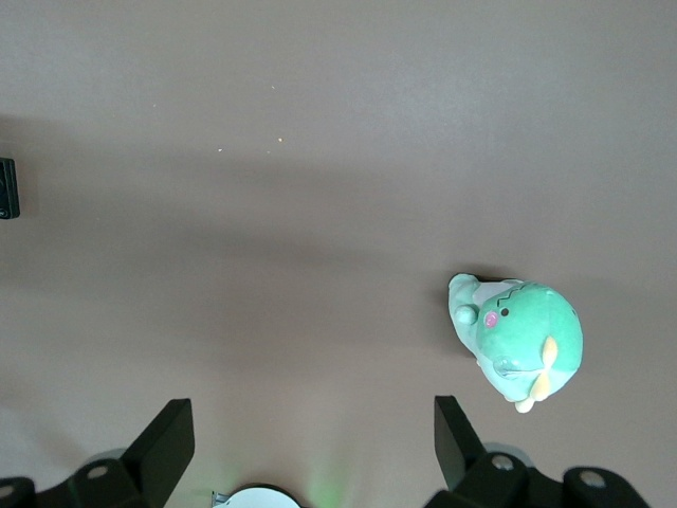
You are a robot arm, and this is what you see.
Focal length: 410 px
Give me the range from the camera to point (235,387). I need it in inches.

25.0 in.

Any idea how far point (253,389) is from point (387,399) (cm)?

20.8 cm.

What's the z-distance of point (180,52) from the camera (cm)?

49.8 cm.

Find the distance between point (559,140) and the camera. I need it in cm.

49.3 cm.

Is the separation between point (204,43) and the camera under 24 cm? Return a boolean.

False

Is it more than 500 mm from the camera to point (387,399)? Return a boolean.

True

